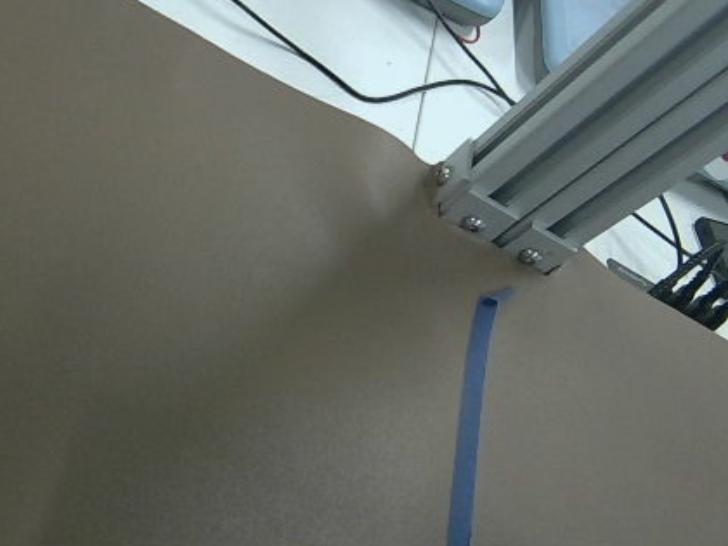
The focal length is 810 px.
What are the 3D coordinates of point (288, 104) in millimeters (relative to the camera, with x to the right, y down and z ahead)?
(-33, -74, 348)

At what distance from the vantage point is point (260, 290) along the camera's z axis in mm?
296

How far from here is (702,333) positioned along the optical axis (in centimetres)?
43.6

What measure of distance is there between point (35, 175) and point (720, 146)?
9.71 inches

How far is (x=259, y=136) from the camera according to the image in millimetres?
331

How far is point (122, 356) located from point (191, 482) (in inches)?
1.78

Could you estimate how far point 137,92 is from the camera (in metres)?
0.307

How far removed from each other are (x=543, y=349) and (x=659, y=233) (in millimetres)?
296

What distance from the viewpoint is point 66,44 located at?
0.983 ft

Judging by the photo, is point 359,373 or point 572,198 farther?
point 572,198

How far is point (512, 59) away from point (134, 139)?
445 millimetres

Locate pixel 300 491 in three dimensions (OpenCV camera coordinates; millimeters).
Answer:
(-21, 71, 268)

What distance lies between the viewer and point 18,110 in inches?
10.81

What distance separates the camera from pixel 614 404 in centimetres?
37.1

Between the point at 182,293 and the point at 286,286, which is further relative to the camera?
the point at 286,286

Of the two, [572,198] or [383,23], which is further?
[383,23]

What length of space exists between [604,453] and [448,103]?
1.035ft

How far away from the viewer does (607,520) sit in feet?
1.106

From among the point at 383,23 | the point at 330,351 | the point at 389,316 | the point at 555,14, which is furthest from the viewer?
the point at 555,14

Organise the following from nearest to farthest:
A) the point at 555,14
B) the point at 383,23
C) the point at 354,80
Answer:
the point at 354,80 → the point at 383,23 → the point at 555,14

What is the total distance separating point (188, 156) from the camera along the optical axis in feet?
1.004

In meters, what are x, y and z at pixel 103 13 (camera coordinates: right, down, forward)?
(-0.106, -0.105, 0.316)

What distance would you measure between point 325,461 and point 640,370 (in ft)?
0.607
